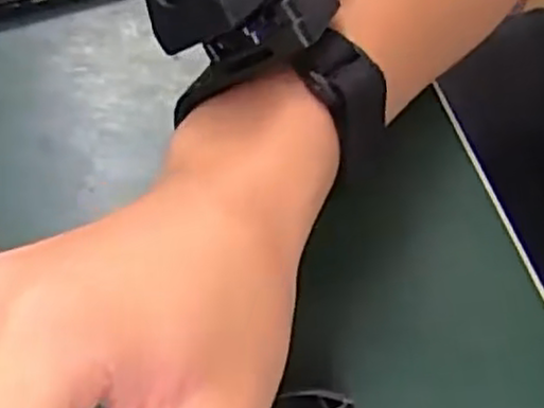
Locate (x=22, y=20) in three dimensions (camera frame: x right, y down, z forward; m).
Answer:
(-0.119, -0.087, 0.348)

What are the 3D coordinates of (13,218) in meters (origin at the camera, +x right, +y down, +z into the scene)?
(-0.109, 0.006, 0.310)

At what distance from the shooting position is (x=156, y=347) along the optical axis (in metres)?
0.174

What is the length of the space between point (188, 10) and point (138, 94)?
11.7 cm

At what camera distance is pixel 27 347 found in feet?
0.513

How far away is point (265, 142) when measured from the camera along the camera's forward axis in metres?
0.232

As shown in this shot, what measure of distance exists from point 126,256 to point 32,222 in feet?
0.466

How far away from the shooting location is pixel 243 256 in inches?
7.98

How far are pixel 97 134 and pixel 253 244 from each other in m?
0.143

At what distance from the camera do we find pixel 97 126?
327 millimetres

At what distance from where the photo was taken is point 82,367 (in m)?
0.162

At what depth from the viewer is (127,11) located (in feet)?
1.148

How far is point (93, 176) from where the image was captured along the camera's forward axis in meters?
0.319

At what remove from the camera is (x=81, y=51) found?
0.343 m

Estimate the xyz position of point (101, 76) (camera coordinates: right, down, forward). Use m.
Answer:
(-0.078, -0.057, 0.336)
